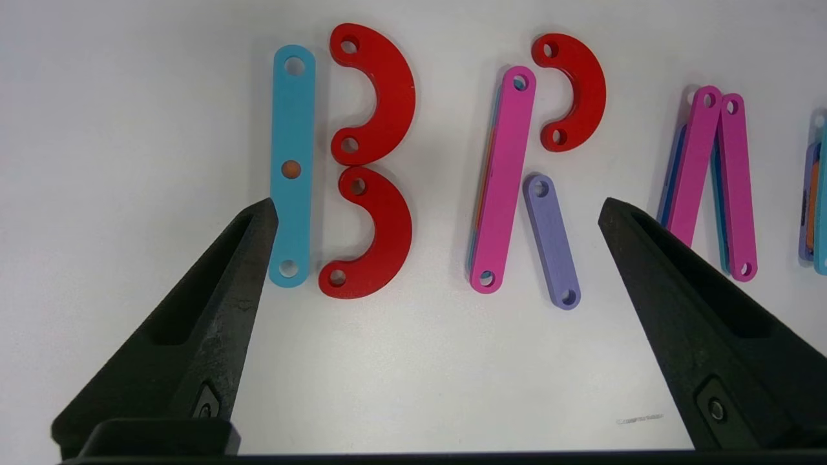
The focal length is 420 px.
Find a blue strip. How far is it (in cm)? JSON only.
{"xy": [294, 86], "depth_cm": 20.4}
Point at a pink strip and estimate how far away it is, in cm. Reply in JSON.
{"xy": [512, 123], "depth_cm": 23.6}
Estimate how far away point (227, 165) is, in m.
0.212
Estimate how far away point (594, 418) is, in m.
0.282
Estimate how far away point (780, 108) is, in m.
0.297
